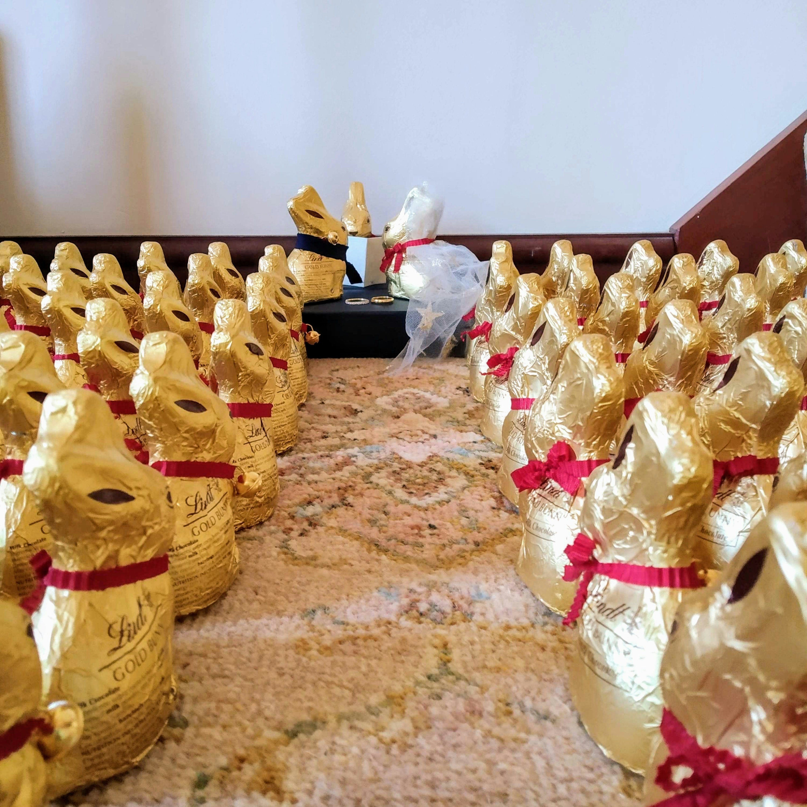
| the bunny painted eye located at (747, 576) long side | 1.6 cm |
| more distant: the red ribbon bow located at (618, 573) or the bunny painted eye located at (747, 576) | the red ribbon bow |
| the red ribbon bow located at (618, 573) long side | 4.3 cm |
